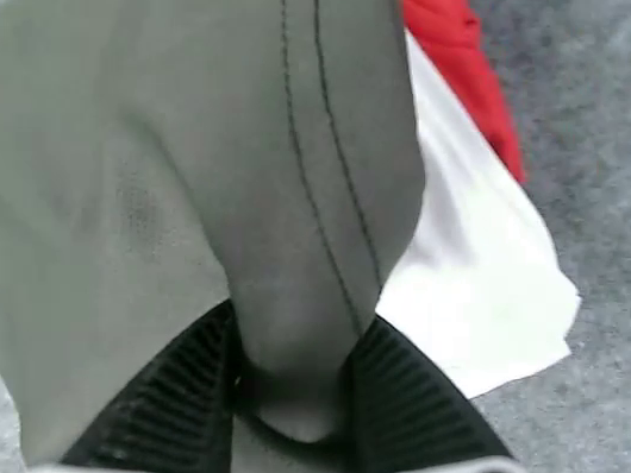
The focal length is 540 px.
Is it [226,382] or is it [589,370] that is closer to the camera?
[226,382]

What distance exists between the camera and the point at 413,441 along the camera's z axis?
8.8 cm

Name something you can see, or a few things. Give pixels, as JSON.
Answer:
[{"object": "olive shirt", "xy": [136, 140]}]

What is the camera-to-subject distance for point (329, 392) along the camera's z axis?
119mm

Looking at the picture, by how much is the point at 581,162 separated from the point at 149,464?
162 millimetres

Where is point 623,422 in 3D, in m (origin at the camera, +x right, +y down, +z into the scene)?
(0.129, 0.078, 0.224)

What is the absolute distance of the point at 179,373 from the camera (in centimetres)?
10.2

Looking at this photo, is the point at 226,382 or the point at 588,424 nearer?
the point at 226,382

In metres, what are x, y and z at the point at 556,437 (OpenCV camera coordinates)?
(0.104, 0.087, 0.230)

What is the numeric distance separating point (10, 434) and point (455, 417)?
0.246m

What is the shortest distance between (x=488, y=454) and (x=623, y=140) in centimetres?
13.7

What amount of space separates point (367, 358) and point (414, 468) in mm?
30

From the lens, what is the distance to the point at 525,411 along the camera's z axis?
225 millimetres

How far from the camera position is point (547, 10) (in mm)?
165

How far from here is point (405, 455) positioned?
0.086 m

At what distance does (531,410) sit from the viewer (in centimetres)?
22.4

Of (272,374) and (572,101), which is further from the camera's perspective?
(572,101)

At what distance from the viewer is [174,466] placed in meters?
0.083
